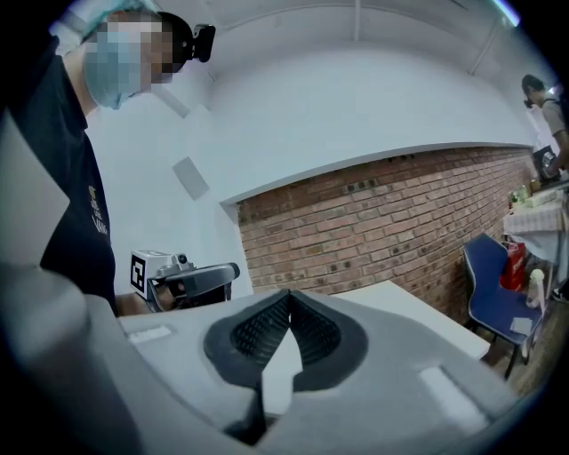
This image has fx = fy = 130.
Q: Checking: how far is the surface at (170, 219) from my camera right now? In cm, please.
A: 55.1
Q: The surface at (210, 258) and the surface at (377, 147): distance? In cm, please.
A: 105.9
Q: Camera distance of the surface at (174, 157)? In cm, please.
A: 61.4
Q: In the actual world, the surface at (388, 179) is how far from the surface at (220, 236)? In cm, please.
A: 106.1
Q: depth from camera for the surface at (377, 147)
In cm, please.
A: 58.3
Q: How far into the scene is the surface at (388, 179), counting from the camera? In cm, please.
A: 69.3
